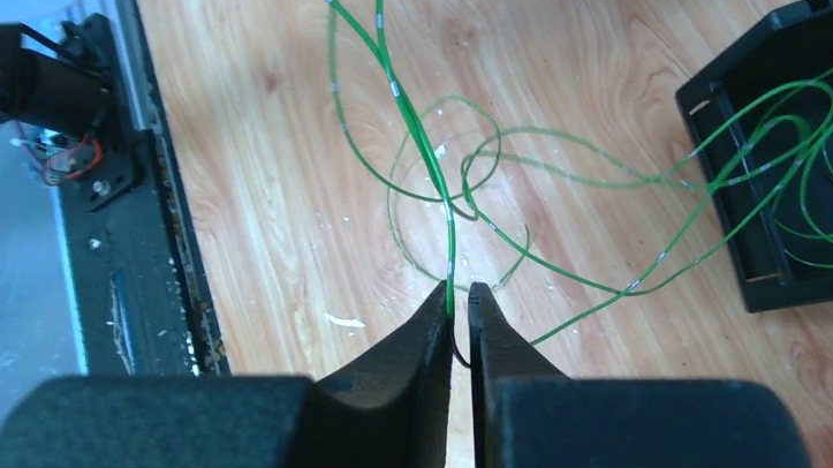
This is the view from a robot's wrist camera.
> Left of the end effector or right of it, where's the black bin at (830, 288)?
Right!
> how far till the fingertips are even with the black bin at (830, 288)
That'd be 0.029 m.
